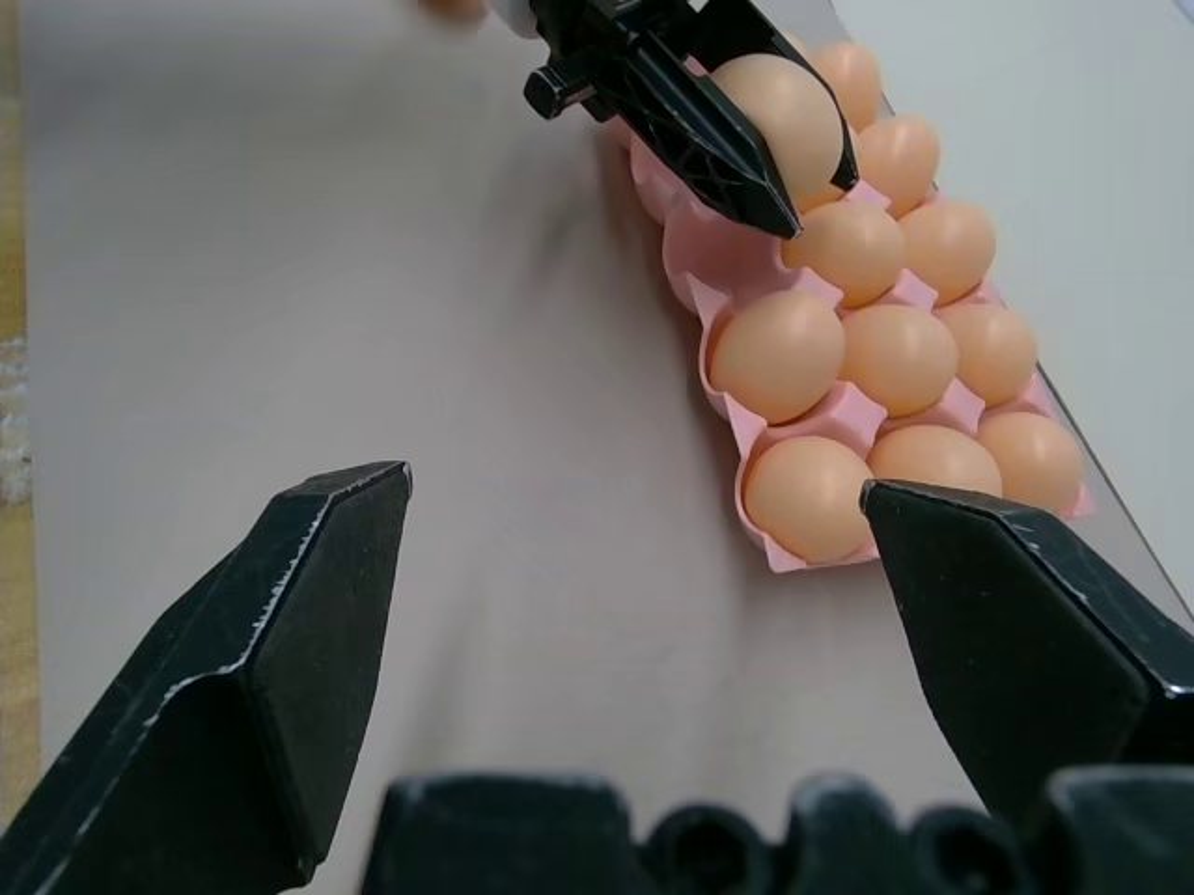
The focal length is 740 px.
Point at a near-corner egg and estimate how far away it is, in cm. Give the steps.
Position in the image: (902, 353)
Edge pixels: (899, 306), (899, 414)
Apparent span = 414 - 306 = 108 px
Actual span ≈ 3.7 cm
Depth = focal length × actual span / apparent span = 740 × 3.7 / 108 = 25.4 cm
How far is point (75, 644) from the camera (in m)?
0.178
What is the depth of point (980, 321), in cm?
26.3
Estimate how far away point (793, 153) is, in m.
0.223
